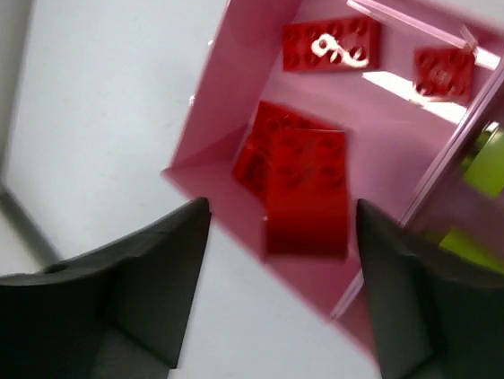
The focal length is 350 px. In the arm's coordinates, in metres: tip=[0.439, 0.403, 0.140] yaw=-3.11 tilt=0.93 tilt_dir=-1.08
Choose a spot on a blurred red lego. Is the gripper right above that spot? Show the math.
Blurred red lego: pixel (305, 190)
Going straight down, the gripper lands at: (369, 179)
Error right in the image ≈ 0.017 m (measured in the arm's xy plane; from this camera angle, the point appears left of the landing spot)
Error up in the image ≈ 0.009 m (measured in the arm's xy plane; from this camera angle, the point appears below the landing spot)
Image right, in the arm's axes = (cos(yaw), sin(yaw)) = (cos(-3.11), sin(-3.11)) = (-1.000, -0.032)
Image up, in the arm's axes = (-sin(yaw), cos(yaw)) = (0.032, -1.000)
Move = error right × image right + error up × image up = 0.017 × (-1.000, -0.032) + 0.009 × (0.032, -1.000) = (-0.017, -0.010) m
Goal = tip + move = (0.439, 0.403) + (-0.017, -0.010) = (0.422, 0.393) m
Distance to move = √((-0.017)² + (-0.010)²) = 0.01972 m
Lined up (within 0.02 m)? 0.01972 < 0.02, so yes
